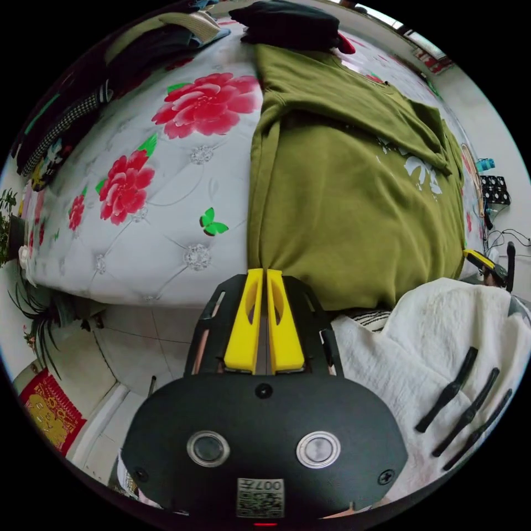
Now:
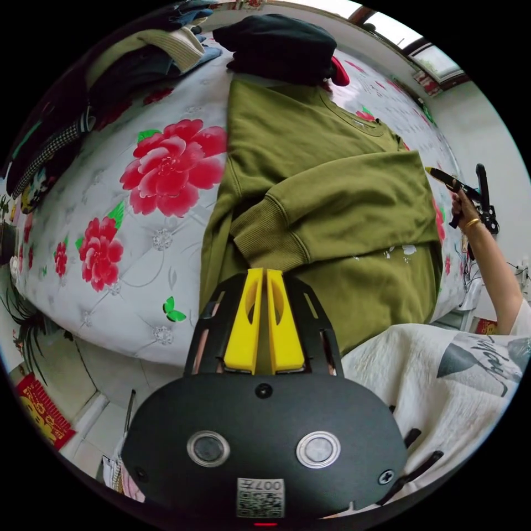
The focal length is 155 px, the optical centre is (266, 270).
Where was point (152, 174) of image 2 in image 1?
[189, 109]
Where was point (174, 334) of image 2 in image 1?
[212, 253]
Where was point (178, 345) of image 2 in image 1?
[215, 268]
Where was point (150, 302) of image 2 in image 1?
[184, 218]
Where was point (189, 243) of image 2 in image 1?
[233, 154]
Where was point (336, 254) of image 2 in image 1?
[378, 168]
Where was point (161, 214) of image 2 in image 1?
[200, 134]
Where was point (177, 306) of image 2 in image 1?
[217, 217]
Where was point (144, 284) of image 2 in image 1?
[177, 200]
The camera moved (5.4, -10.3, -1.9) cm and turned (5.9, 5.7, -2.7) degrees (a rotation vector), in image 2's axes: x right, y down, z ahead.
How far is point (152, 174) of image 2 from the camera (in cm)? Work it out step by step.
In image 1: (189, 109)
Lens distortion: too large to triangulate
Depth by eye ≈ 18.6 cm
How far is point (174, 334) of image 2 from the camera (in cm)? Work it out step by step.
In image 1: (212, 253)
Lens distortion: too large to triangulate
Depth by eye ≈ 19.9 cm
